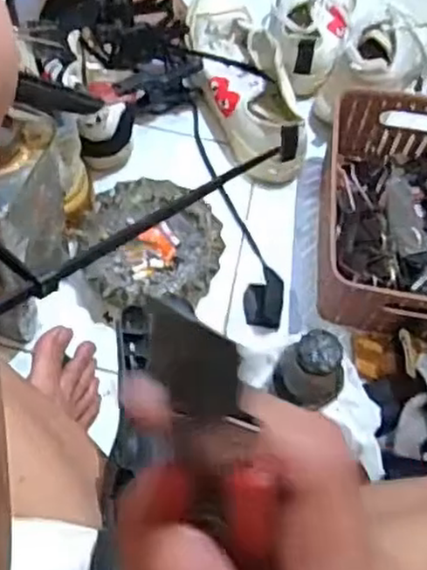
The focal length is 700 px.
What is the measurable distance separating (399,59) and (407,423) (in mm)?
413

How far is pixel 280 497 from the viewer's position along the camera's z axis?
0.15 metres

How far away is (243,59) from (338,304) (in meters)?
0.31

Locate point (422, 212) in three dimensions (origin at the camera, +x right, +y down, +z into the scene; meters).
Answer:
(0.226, -0.081, 0.782)

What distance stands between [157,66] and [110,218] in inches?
9.15

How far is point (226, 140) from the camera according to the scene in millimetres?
807

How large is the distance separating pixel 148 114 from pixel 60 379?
0.35 meters

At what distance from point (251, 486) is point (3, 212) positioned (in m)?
0.38

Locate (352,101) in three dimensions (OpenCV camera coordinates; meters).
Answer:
(0.147, -0.195, 0.742)

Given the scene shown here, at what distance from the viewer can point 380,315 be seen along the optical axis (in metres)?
0.71

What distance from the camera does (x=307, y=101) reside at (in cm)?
84.8

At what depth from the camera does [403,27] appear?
810mm

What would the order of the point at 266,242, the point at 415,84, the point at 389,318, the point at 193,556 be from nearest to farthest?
the point at 193,556
the point at 389,318
the point at 266,242
the point at 415,84

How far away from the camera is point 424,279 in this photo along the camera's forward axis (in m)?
0.73

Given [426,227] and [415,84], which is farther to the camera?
[415,84]

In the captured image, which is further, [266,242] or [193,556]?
[266,242]

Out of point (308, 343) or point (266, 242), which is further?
point (266, 242)

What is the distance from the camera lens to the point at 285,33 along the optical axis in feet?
2.65

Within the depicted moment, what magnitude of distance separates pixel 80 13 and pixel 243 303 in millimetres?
399

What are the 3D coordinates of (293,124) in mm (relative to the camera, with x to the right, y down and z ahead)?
(86, -174, 752)

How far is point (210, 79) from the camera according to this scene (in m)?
0.80

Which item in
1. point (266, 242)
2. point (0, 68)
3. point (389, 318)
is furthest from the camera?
point (266, 242)

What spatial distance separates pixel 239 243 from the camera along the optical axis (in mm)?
740
